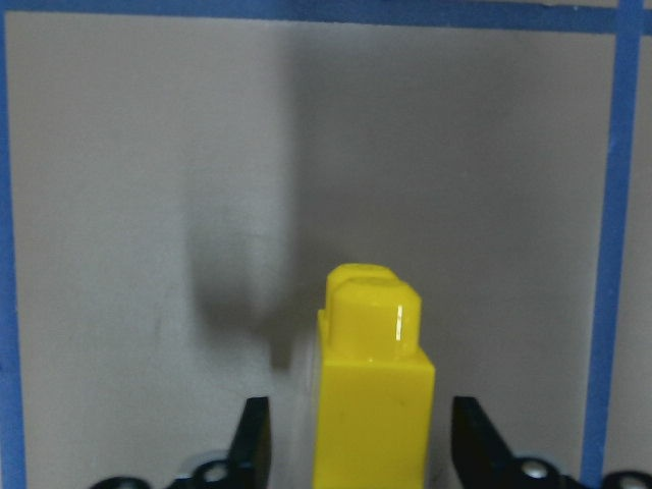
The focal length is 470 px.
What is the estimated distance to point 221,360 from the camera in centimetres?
18.8

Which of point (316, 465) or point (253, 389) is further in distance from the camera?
point (253, 389)

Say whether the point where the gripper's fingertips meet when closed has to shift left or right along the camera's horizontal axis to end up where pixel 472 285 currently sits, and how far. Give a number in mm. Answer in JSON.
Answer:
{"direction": "right", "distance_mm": 45}

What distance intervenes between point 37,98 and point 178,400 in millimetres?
127

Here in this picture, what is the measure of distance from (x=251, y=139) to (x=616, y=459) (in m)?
0.205

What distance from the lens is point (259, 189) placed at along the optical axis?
181mm

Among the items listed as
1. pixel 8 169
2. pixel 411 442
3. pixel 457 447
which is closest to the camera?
pixel 411 442

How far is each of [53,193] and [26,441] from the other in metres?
0.101

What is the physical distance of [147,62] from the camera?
0.174 metres

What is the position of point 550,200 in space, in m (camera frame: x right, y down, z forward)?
(0.088, -0.017, 0.188)

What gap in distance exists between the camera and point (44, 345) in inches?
7.22

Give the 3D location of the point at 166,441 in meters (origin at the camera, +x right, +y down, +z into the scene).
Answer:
(-0.066, 0.080, 0.191)

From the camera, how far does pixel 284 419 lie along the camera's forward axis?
19.3 centimetres

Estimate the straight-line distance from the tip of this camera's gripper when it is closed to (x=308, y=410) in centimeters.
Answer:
3.9

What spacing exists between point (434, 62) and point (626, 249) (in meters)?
0.109

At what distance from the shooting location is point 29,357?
183 millimetres

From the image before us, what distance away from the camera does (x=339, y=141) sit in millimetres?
180

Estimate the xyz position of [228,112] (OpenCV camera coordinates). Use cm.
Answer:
(-3.8, -4.9, 17.7)

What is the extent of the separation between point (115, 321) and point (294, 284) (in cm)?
7.1

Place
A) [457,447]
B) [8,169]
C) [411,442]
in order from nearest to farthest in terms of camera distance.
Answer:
[411,442], [457,447], [8,169]

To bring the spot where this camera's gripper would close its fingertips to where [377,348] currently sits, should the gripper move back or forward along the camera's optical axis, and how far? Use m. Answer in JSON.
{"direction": "back", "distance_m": 0.033}

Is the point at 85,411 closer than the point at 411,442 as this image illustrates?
No

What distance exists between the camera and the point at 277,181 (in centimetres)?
18.1

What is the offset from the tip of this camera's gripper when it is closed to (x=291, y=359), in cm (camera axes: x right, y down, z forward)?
(-2.7, -1.2, 2.9)

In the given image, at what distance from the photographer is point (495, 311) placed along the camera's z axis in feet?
0.630

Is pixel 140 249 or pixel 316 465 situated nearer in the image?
pixel 316 465

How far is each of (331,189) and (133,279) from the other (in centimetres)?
8.4
